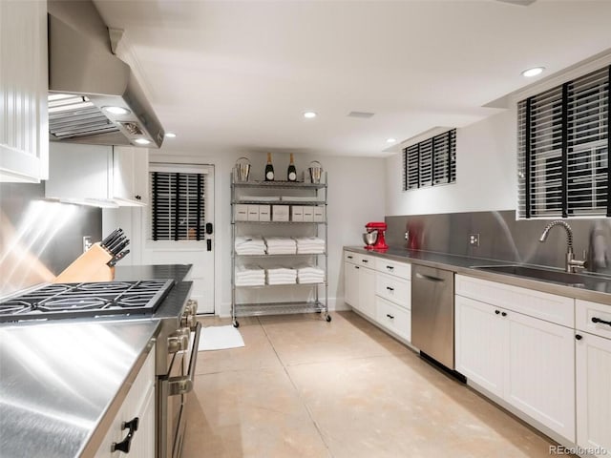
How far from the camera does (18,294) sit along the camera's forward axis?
1.50 meters

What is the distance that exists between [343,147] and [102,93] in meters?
3.48

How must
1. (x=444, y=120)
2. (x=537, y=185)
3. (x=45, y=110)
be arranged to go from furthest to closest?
(x=444, y=120) → (x=537, y=185) → (x=45, y=110)

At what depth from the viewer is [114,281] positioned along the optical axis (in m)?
2.00

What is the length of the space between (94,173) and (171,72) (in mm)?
820

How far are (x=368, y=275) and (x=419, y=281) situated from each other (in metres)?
1.07

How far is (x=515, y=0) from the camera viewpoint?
4.88 ft

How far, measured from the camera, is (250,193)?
4613 mm

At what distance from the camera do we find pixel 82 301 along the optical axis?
4.43 feet

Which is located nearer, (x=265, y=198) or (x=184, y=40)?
(x=184, y=40)

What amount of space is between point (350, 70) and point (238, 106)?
1013 mm

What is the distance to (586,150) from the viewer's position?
234 cm

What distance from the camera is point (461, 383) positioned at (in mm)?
2664

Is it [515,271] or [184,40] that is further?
[515,271]

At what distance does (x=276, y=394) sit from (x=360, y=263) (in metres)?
2.10

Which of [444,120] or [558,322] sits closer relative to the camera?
[558,322]

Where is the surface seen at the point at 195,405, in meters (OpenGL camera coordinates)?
(-0.72, -1.15, -2.35)

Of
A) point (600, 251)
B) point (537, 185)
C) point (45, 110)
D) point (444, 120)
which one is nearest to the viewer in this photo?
point (45, 110)

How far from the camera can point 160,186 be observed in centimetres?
443

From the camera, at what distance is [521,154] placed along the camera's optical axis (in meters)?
2.81

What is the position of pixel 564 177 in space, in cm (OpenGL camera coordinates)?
(180, 35, -248)

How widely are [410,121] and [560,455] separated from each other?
8.54ft

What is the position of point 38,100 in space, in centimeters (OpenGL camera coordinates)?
(-76, 36, -101)
